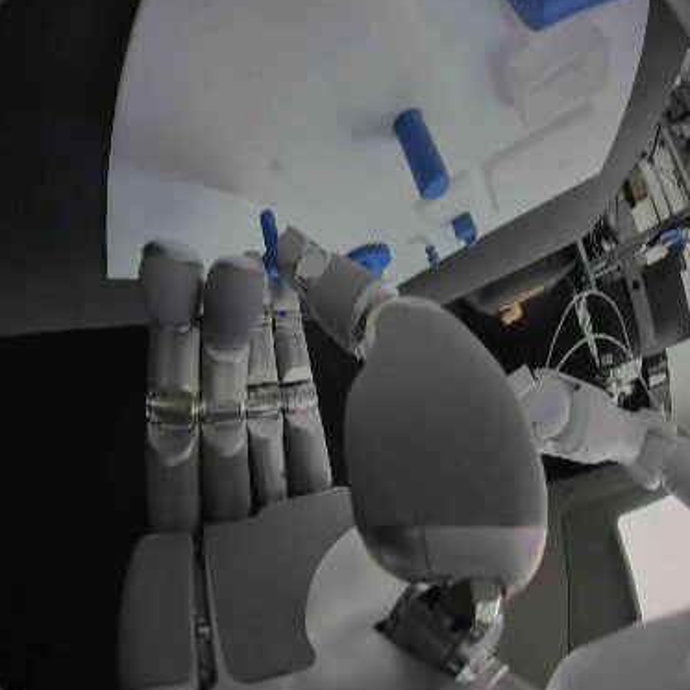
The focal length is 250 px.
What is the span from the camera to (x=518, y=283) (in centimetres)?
118.8

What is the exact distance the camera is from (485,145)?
15.2 cm

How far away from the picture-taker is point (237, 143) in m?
0.10

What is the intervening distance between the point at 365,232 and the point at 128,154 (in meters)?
0.19

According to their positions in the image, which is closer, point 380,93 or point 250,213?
point 380,93

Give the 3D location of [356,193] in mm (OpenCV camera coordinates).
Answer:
(9, -89, 171)

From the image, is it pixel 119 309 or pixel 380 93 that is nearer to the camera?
pixel 380 93

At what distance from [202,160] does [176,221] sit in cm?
4.8

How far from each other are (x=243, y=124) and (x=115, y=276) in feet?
0.51

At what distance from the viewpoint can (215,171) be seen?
0.11 m

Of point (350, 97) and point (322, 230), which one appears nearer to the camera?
point (350, 97)

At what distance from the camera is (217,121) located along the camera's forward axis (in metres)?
0.09

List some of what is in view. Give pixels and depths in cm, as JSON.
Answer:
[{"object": "peg", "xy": [420, 154], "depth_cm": 10.5}]

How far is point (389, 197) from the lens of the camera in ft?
0.61

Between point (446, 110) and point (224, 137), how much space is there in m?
0.13

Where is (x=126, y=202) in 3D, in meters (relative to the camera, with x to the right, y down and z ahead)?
(-0.122, -0.066, 0.098)

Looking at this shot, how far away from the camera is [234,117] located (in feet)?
0.29

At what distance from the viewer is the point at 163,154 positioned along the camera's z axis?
87 mm
